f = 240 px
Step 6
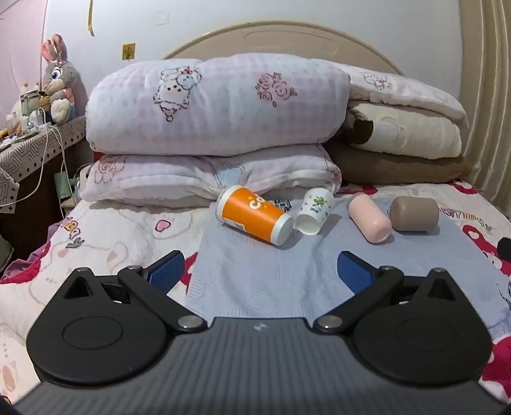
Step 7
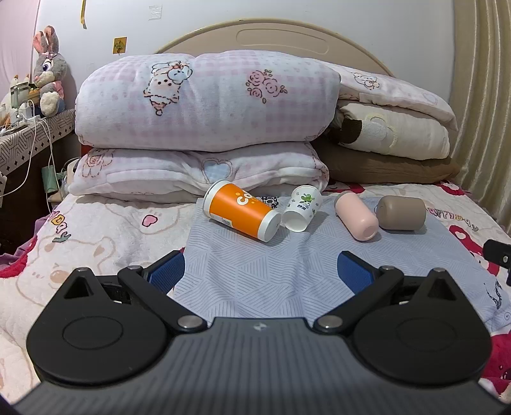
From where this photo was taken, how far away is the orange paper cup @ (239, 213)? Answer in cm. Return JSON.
{"answer_cm": 41.8}
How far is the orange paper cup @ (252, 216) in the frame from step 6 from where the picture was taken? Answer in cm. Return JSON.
{"answer_cm": 42.0}
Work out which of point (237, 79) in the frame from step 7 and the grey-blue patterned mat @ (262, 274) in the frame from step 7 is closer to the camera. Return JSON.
{"answer": "grey-blue patterned mat @ (262, 274) in the frame from step 7"}
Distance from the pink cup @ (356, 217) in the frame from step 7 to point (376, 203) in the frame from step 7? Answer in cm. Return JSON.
{"answer_cm": 18.7}
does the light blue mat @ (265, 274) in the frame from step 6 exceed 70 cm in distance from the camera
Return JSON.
{"answer": false}
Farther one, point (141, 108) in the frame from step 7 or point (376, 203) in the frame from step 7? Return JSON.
{"answer": "point (376, 203) in the frame from step 7"}
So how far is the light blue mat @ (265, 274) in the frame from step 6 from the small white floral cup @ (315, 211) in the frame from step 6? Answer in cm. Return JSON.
{"answer_cm": 15.1}
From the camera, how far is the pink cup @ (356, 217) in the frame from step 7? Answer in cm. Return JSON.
{"answer_cm": 43.2}
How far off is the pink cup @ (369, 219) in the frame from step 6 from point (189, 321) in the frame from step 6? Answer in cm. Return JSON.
{"answer_cm": 42.8}
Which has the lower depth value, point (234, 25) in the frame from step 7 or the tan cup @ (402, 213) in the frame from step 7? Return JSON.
{"answer": "tan cup @ (402, 213) in the frame from step 7"}
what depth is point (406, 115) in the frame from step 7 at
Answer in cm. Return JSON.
{"answer_cm": 63.6}
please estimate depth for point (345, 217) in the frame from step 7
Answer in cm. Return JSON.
{"answer_cm": 46.1}
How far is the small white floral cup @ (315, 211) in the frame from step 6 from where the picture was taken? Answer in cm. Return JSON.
{"answer_cm": 43.2}
